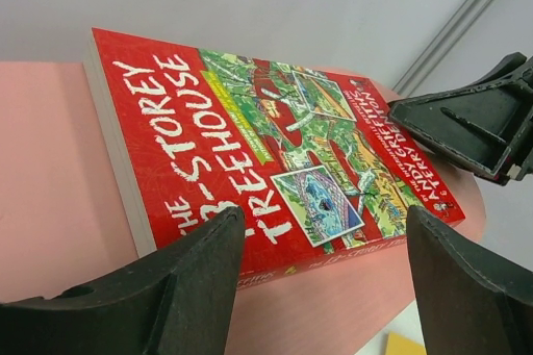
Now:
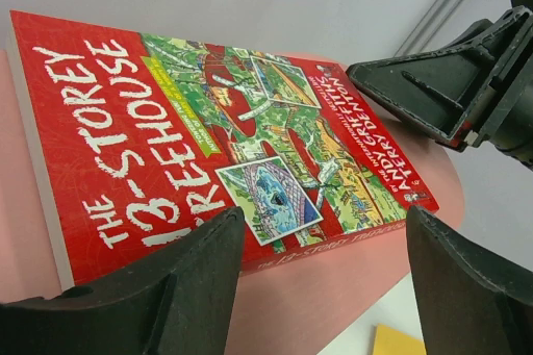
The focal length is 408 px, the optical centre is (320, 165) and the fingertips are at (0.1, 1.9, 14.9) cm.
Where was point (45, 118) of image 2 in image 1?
[128, 126]
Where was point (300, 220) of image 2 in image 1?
[345, 224]
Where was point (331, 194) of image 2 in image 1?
[370, 201]
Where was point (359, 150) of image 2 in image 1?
[392, 161]
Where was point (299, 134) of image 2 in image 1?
[339, 145]
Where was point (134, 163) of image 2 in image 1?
[203, 169]
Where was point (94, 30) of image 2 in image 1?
[160, 46]
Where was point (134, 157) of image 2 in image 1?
[203, 163]
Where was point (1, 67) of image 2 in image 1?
[80, 78]
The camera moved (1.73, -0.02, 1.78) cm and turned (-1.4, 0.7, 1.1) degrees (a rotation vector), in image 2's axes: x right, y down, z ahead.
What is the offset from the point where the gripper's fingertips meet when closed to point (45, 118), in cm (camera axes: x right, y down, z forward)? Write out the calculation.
Same point in image 1: (128, 126)
Lens distortion: small
Without the rotation = (128, 126) rotated by (1.4, -0.7, -1.1) degrees = (121, 119)
Shift in x = 121 − 45 = 76 px
Pixels from centre = 121 − 320 = -199 px
Depth = (focal length × move right − pixels from centre × move ahead) ÷ shift = (408 × 1.73 − (-199) × 1.78) ÷ 76 = (705.84 − (-354.22)) ÷ 76 = 1060.06 ÷ 76 = 13.9 cm
Right of the camera = (x − centre x) × depth ÷ focal length = (45 − 320) × 13.9 ÷ 408 = -9.4 cm
Down from the camera = (y − centre y) × depth ÷ focal length = (118 − 165) × 13.9 ÷ 408 = -1.6 cm
From the fingertips = (right, down, depth) − fingertips = (-9.4, -1.6, 13.9) − (0.1, 1.9, 14.9) = (-9.5, -3.5, -1.0) cm
Between the fingers? no
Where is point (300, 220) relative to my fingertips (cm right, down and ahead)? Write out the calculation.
Same point in image 1: (345, 224)
Lens distortion: small
Without the rotation = (345, 224) rotated by (1.4, -0.7, -1.1) degrees = (341, 213)
Shift in x = 341 − 300 = 41 px
Pixels from centre = 341 − 320 = 21 px
Depth = (focal length × move right − pixels from centre × move ahead) ÷ shift = (408 × 1.73 − 21 × 1.78) ÷ 41 = (705.84 − 37.38) ÷ 41 = 668.46 ÷ 41 = 16.3 cm
Right of the camera = (x − centre x) × depth ÷ focal length = (300 − 320) × 16.3 ÷ 408 = -0.8 cm
Down from the camera = (y − centre y) × depth ÷ focal length = (220 − 165) × 16.3 ÷ 408 = 2.2 cm
From the fingertips = (right, down, depth) − fingertips = (-0.8, 2.2, 16.3) − (0.1, 1.9, 14.9) = (-0.9, 0.3, 1.4) cm
Between the fingers? maybe
